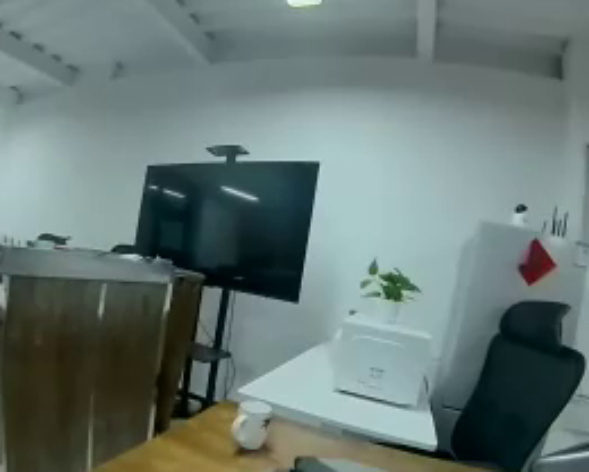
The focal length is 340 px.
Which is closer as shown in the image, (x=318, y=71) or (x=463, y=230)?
(x=463, y=230)

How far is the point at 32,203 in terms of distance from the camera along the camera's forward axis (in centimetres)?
322.1

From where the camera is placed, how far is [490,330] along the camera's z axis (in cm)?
131.6

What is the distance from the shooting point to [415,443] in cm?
77.2

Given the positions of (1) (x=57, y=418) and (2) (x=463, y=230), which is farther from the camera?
(2) (x=463, y=230)

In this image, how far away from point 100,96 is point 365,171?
275.3 cm

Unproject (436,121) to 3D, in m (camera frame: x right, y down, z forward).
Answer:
(0.897, -0.752, 2.107)

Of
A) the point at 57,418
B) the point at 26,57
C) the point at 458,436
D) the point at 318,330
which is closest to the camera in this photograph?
the point at 57,418

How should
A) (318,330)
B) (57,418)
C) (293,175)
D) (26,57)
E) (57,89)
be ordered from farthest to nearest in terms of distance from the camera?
(57,89)
(26,57)
(318,330)
(293,175)
(57,418)

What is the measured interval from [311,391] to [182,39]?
259.3cm

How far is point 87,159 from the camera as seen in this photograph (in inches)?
119.00

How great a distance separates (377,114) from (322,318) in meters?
1.39

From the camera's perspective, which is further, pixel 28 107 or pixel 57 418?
pixel 28 107

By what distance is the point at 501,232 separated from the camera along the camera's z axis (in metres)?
1.38

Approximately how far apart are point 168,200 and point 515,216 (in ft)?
6.30

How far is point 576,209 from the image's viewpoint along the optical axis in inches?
62.36

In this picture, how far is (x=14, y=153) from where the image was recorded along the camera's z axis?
11.575 feet

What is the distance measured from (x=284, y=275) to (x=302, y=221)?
282 mm

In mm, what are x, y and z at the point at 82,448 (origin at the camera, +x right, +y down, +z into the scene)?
(-780, 742, 963)

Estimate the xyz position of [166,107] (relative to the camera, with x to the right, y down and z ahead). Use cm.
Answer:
(-107.8, -111.9, 281.1)

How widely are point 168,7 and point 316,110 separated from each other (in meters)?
1.27

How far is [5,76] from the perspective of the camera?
3279 mm

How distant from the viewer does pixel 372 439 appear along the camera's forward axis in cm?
82.8
